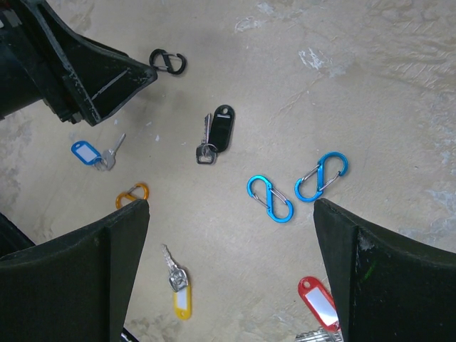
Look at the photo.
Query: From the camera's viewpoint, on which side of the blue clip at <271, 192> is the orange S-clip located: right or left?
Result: left
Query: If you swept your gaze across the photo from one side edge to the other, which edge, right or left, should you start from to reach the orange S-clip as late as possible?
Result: right
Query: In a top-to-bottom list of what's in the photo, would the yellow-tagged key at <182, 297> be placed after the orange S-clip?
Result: yes
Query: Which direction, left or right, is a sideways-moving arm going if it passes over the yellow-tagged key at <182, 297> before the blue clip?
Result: right
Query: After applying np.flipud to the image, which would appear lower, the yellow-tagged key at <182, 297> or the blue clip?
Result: the blue clip
